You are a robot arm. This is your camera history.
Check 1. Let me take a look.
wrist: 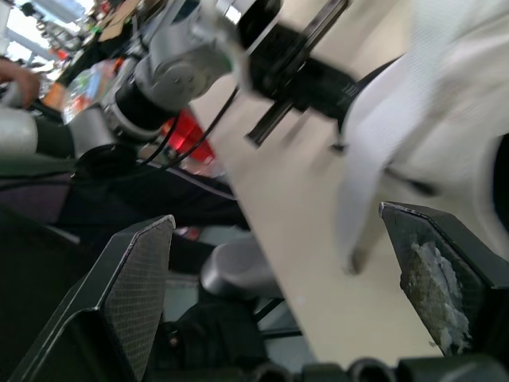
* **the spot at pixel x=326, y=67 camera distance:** 21.7 centimeters
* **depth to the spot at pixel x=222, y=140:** 37.3 centimeters
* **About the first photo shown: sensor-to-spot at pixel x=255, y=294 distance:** 43.1 centimeters
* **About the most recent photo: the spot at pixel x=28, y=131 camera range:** 29.0 centimeters
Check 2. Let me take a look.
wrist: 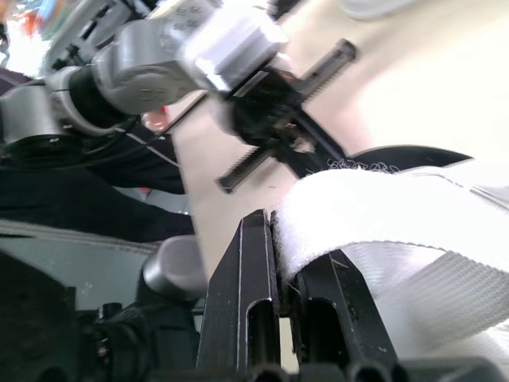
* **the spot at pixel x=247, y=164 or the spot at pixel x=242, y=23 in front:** The spot at pixel x=242, y=23
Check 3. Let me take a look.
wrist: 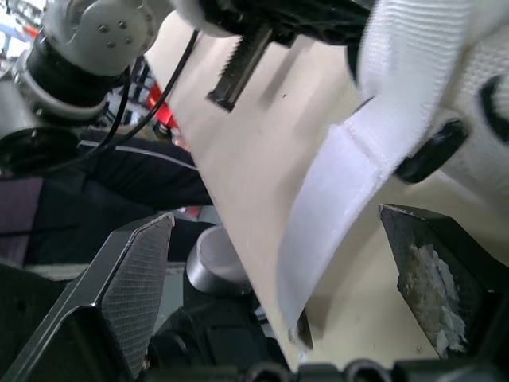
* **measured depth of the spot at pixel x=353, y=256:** 12.9 centimeters
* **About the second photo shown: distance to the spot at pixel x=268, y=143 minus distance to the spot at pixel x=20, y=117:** -6.3 centimeters
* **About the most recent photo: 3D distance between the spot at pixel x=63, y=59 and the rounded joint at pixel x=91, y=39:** 2.9 centimeters
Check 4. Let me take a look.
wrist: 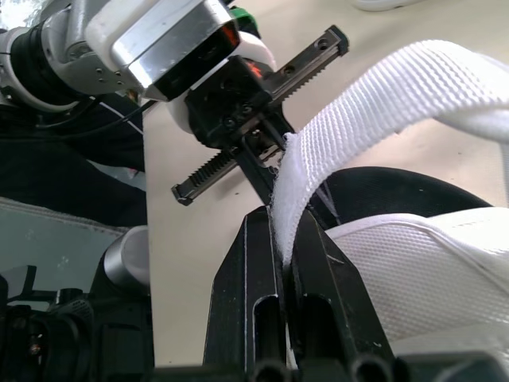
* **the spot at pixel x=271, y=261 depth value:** 6.7 centimeters
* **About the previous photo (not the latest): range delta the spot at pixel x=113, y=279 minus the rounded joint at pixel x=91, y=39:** -10.9 centimeters
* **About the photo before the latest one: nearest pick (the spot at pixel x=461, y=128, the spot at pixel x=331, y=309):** The spot at pixel x=461, y=128
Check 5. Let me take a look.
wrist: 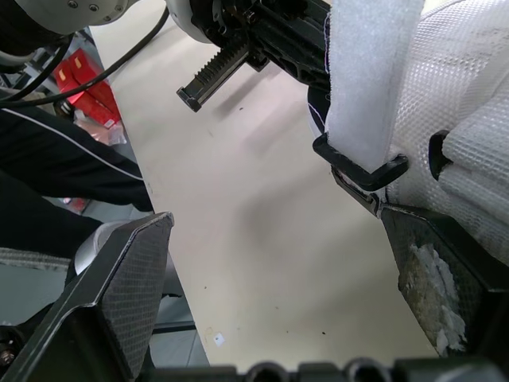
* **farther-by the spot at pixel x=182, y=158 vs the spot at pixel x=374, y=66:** 15.2 centimeters
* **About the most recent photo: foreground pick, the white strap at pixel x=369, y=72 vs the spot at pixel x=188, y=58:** The white strap at pixel x=369, y=72
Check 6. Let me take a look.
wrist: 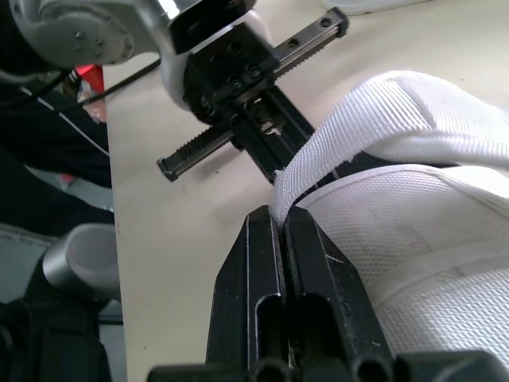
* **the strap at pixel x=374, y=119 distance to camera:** 8.2 centimeters
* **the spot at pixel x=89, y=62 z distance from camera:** 19.4 centimeters
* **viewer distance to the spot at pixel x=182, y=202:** 22.1 centimeters
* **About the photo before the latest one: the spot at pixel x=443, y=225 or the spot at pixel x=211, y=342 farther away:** The spot at pixel x=211, y=342
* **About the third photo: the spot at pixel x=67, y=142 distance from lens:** 24.3 centimeters
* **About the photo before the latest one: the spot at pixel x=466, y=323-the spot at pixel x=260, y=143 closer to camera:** The spot at pixel x=466, y=323
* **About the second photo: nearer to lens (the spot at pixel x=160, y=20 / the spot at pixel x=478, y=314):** The spot at pixel x=478, y=314
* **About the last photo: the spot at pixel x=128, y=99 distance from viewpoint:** 29.8 centimeters
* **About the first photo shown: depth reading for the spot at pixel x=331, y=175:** 24.3 centimeters
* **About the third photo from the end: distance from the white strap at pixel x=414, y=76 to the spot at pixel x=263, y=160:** 10.3 centimeters
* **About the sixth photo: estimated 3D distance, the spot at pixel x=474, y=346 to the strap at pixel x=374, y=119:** 5.8 centimeters
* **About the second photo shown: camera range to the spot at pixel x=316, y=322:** 6.2 centimeters
